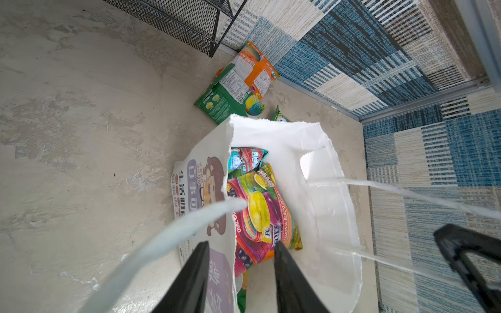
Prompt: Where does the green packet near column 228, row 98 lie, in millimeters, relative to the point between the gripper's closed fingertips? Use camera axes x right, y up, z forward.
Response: (-28, 172, 335)

